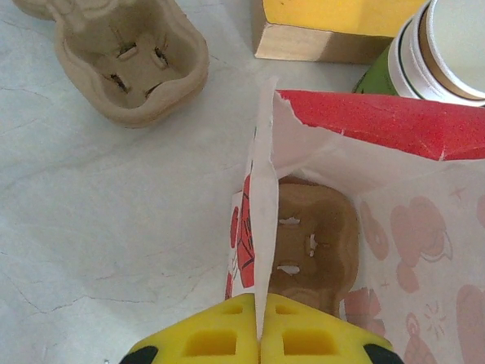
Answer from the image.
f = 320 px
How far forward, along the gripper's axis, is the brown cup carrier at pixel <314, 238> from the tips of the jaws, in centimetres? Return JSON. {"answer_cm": 17.4}
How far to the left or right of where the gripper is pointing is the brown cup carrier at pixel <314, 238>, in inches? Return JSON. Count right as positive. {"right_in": 2.1}
